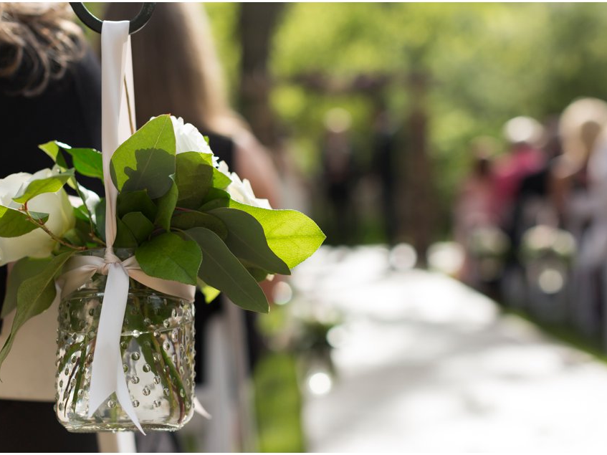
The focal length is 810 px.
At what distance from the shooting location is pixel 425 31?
23.2 meters

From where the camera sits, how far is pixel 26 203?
90cm

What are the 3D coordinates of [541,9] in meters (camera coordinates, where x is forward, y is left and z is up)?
(22.95, -6.74, 6.18)

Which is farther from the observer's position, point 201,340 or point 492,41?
point 492,41

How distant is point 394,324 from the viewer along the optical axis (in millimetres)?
7288

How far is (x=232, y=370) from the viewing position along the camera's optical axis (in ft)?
10.5

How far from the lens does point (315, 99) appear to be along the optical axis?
25.1 metres

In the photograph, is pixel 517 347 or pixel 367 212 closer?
pixel 517 347

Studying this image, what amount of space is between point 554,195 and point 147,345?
6.67 meters

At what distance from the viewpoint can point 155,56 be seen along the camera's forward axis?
8.46ft

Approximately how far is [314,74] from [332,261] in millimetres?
2987

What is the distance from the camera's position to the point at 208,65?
2.67 meters

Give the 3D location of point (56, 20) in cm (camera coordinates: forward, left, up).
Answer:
(127, 39, 32)

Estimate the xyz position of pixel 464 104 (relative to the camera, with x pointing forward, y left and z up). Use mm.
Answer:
(23567, -4692, 3566)

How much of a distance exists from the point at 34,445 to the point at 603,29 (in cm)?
2183

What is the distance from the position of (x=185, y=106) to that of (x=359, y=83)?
10.9m

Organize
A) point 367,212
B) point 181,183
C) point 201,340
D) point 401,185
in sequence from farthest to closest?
point 367,212 → point 401,185 → point 201,340 → point 181,183

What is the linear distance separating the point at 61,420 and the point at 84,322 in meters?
0.11

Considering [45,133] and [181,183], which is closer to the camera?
[181,183]

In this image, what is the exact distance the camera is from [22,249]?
942 millimetres

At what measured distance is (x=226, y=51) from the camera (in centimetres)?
2218

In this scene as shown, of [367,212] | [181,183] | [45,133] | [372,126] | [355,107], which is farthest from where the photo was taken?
[355,107]

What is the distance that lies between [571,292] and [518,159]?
6.36ft
